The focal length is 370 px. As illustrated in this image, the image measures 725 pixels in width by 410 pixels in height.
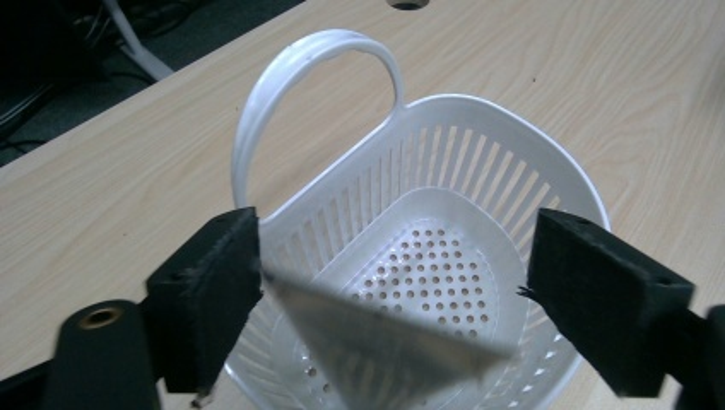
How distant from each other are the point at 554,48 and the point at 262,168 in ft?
1.010

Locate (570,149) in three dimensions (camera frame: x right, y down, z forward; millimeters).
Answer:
(167, -45, 296)

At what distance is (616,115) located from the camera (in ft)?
1.035

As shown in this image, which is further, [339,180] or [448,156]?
[448,156]

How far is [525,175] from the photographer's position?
185mm

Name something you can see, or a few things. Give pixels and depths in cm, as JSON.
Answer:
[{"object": "basket", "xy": [443, 257], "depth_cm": 24.8}]

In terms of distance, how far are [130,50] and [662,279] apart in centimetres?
169.2

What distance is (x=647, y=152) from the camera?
29.3 centimetres

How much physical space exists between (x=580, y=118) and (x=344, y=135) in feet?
0.661

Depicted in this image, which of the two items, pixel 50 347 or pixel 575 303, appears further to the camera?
pixel 50 347

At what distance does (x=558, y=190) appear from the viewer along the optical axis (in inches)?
6.66

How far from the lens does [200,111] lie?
32.8 cm

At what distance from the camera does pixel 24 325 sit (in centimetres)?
22.6

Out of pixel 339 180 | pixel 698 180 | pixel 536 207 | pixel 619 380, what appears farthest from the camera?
pixel 698 180

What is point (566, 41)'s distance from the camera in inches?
14.66

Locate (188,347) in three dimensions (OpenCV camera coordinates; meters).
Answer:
(-0.030, 0.025, 0.065)

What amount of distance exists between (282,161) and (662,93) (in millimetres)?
341

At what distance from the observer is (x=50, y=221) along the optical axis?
0.267 meters
